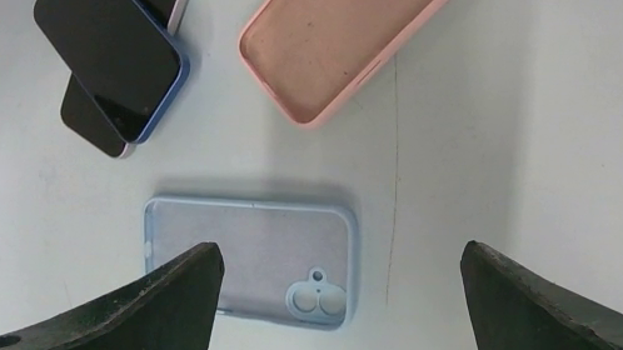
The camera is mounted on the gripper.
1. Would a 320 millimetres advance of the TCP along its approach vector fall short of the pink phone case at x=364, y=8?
no
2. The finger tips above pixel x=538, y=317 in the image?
yes
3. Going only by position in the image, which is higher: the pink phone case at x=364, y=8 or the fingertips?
the pink phone case at x=364, y=8
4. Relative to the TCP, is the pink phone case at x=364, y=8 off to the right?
yes
